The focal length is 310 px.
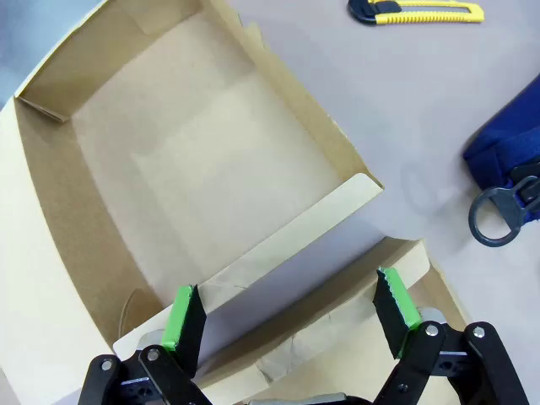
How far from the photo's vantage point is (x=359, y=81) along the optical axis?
9.65 inches

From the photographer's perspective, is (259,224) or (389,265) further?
(259,224)

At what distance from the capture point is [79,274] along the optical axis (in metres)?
0.180

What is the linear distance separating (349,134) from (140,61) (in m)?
0.213

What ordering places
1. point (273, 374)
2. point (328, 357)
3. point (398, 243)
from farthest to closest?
1. point (328, 357)
2. point (398, 243)
3. point (273, 374)

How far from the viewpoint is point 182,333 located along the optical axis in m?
0.106

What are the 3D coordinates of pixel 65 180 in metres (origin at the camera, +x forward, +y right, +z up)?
(0.222, -0.175, 0.023)

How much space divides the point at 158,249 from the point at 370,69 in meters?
0.245

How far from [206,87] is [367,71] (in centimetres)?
14.4

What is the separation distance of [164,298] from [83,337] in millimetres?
88

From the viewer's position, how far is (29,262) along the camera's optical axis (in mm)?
177

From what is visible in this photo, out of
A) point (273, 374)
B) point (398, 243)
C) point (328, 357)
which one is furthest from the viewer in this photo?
point (328, 357)

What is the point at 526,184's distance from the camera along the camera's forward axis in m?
0.159

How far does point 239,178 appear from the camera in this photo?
0.246 meters

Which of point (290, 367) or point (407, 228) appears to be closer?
point (290, 367)

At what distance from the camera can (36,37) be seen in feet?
0.962

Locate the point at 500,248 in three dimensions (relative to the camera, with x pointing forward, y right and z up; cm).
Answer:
(22.0, 20.8, -3.7)

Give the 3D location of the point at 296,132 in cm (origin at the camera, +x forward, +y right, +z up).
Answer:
(24.2, 2.2, 6.0)

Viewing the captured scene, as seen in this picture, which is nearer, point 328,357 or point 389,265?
point 389,265

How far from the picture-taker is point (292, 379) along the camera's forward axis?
0.234 meters

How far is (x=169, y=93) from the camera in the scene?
25.7 centimetres

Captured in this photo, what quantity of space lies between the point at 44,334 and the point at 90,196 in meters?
0.129

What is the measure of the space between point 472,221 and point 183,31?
0.307m
